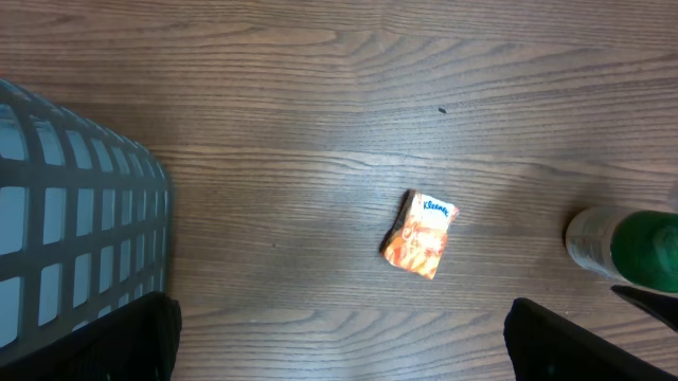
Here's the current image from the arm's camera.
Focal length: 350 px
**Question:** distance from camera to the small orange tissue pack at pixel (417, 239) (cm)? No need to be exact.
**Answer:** Approx. 32 cm.

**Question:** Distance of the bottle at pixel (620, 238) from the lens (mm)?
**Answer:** Approx. 292 mm.

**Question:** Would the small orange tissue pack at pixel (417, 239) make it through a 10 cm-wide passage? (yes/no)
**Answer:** Yes.

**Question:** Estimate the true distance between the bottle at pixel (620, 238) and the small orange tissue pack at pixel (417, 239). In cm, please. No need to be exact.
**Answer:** Approx. 17 cm.

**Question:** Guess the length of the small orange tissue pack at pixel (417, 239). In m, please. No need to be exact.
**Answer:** Approx. 0.07 m.

